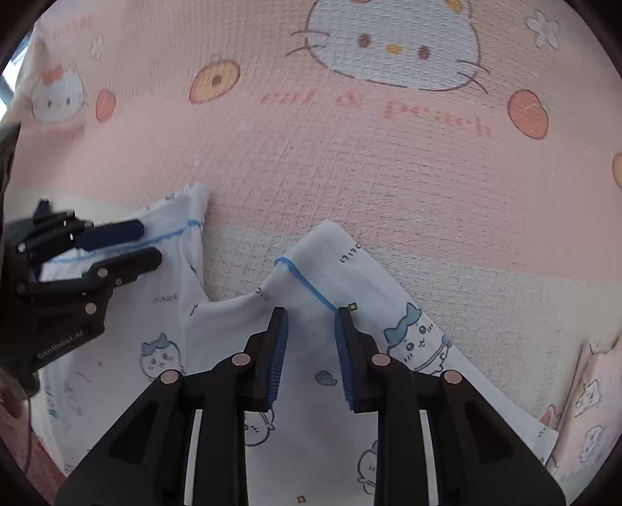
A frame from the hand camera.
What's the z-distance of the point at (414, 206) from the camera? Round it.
15 centimetres
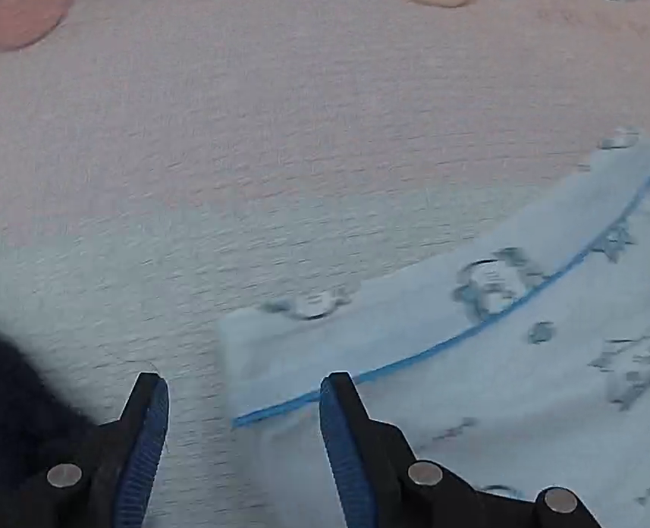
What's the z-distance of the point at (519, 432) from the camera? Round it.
15 centimetres
